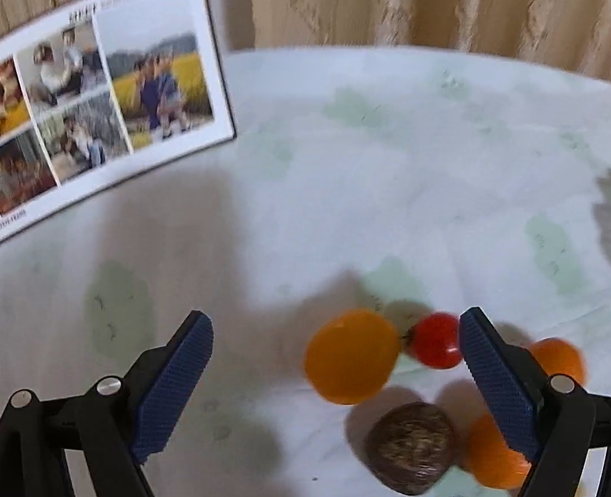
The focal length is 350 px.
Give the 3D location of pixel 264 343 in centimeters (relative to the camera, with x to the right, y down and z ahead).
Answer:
(-2.1, 4.7, 16.7)

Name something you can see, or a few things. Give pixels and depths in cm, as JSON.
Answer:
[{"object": "brown round fruit", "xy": [411, 448], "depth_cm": 11.5}, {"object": "red tomato", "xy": [435, 340], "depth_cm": 14.3}, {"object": "photo calendar", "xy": [62, 111], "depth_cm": 18.7}]

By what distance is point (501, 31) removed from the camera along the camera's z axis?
47.6cm

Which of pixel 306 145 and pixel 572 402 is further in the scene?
pixel 306 145

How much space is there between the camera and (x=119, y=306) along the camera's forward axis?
17.9cm

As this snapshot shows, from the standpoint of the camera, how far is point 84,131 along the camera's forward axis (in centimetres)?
20.3

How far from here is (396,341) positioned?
140 millimetres

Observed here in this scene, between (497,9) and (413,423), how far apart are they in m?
0.675

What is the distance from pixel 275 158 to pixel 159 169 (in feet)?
0.293

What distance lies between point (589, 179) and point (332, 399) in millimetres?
283

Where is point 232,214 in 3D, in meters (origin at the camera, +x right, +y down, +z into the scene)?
(-0.046, -0.021, 0.215)

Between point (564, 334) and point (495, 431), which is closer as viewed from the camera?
point (495, 431)

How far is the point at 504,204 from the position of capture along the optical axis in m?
0.213

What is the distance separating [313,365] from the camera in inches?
5.35

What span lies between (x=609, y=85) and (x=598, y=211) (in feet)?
1.163

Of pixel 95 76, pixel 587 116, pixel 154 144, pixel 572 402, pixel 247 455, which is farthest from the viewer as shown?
pixel 587 116

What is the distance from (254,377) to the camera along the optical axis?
157 mm

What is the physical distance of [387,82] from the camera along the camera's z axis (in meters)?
0.300
